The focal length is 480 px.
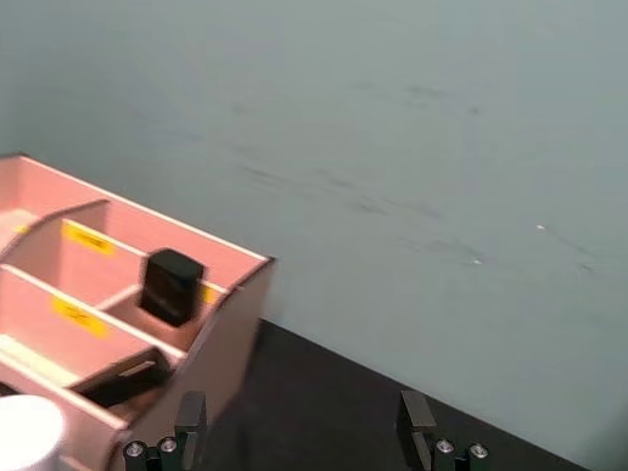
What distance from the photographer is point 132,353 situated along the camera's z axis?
306mm

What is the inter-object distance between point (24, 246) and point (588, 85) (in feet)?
1.51

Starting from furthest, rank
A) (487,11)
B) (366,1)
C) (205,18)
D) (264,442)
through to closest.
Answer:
(205,18) → (366,1) → (487,11) → (264,442)

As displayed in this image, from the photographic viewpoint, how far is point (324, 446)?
399mm

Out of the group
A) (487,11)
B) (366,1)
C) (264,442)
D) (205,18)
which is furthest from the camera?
(205,18)

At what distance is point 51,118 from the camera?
1.961 feet

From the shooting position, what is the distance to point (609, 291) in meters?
0.44

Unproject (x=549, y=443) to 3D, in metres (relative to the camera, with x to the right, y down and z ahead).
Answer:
(0.241, 0.214, 0.497)

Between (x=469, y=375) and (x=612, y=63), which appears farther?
(x=469, y=375)

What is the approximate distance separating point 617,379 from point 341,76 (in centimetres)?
38.4

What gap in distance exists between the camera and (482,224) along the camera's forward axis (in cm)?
46.0

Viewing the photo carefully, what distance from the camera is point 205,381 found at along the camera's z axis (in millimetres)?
330

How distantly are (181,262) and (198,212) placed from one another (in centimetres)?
24.8

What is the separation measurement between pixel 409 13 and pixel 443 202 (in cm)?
17.1

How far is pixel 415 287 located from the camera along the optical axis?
49.8cm

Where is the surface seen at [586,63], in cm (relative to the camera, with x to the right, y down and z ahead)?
(21.6, -13.6, 40.1)

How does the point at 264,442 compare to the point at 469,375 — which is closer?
the point at 264,442

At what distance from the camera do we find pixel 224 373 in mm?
370

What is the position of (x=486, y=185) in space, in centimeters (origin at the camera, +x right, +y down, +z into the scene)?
(15.6, -4.5, 45.0)

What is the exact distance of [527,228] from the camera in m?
0.45

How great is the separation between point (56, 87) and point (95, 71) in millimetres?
68

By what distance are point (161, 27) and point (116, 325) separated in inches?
13.94
